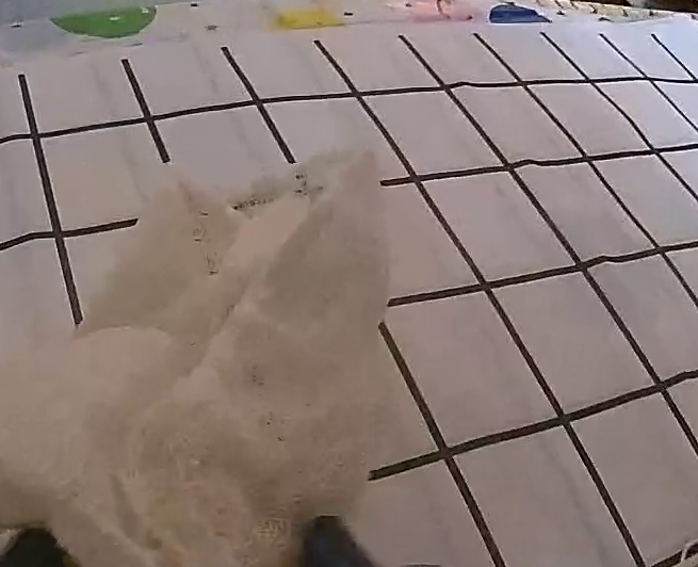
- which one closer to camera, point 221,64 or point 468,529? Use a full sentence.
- Looking at point 221,64 and point 468,529, what sits nearer the lens is point 468,529.
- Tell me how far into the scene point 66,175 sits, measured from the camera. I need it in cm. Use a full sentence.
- Point 66,175 appears at a camera distance of 23.2 cm.
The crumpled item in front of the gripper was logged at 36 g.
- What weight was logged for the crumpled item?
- 36 g
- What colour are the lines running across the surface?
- They're dark, close to black.
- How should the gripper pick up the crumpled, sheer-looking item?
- Pinch a raised fold gently and lift slowly so it doesn't snag or tear.
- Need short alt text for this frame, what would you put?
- Crumpled pale sheer material on a checked surface
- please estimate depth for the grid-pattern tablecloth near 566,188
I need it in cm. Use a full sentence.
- The depth of the grid-pattern tablecloth near 566,188 is 27.5 cm.
